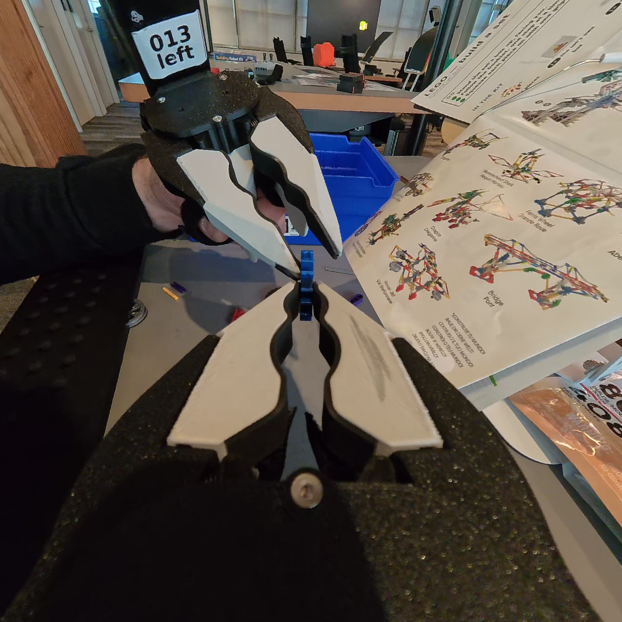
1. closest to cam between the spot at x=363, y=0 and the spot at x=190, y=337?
spot at x=190, y=337
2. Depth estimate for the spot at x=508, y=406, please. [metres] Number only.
0.238
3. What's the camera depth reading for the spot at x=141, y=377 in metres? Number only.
0.236
